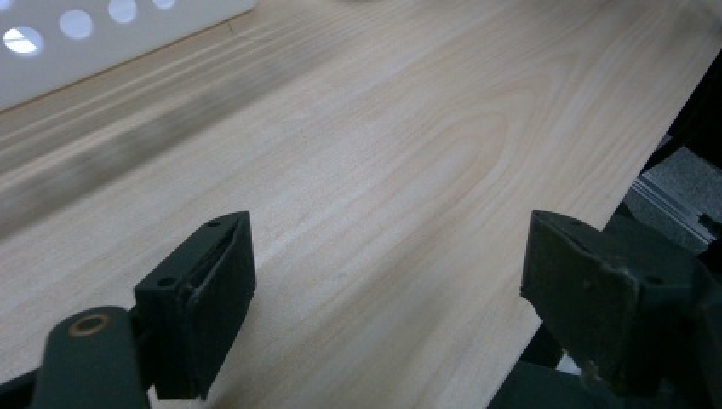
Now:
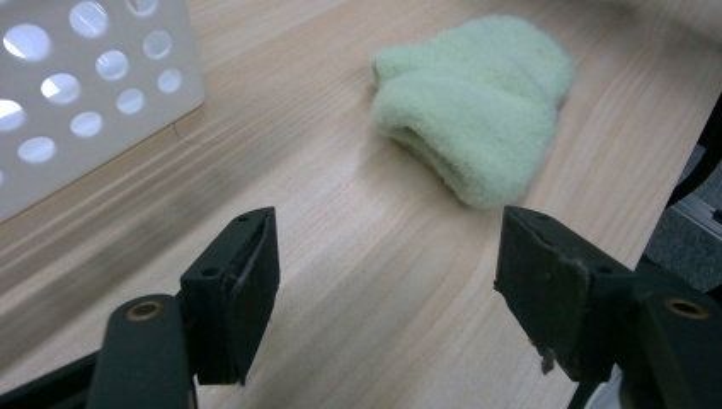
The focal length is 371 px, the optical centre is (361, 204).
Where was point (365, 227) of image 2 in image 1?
[398, 121]
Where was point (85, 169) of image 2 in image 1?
[154, 43]
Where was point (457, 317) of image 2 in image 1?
[476, 199]
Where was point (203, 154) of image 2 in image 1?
[255, 48]
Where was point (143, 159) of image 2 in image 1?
[202, 45]
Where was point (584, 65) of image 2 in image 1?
[593, 22]
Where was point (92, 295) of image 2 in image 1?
[161, 144]
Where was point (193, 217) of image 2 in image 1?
[247, 95]
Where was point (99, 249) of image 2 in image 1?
[166, 110]
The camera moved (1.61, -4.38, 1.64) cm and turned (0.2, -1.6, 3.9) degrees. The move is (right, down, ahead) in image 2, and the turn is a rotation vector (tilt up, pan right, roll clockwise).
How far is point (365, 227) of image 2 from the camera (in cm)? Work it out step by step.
Match in image 1: (398, 121)
Lens distortion: small
With the camera's turn undone = (398, 121) rotated by (-0.2, 1.6, -3.9) degrees = (403, 119)
Disparity in y = 119 - 227 = -108 px
Pixels from centre = 119 - 204 = -85 px
Depth = (focal length * move down - pixels from centre * move ahead) / disparity = (371 * (-4.38) - (-85) * 1.64) / (-108) = (-1624.98 - (-139.4)) / (-108) = -1485.58 / (-108) = 13.8 cm
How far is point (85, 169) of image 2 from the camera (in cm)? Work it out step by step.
Match in image 1: (154, 43)
Lens distortion: small
With the camera's turn undone = (154, 43) rotated by (-0.2, 1.6, -3.9) degrees = (157, 61)
Disparity in y = 61 - 169 = -108 px
Pixels from centre = 61 - 204 = -143 px
Depth = (focal length * move down - pixels from centre * move ahead) / disparity = (371 * (-4.38) - (-143) * 1.64) / (-108) = (-1624.98 - (-234.52)) / (-108) = -1390.46 / (-108) = 12.9 cm
